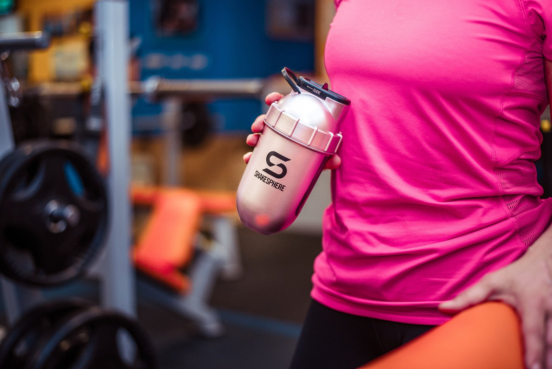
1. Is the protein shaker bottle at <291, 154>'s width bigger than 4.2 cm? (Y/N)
Y
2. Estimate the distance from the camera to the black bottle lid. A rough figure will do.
101 cm
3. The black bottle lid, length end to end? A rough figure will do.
9 cm
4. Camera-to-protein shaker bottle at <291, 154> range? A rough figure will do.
100 cm
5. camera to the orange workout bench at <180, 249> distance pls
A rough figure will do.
271 cm
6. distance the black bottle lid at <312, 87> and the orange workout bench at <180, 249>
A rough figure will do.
177 cm
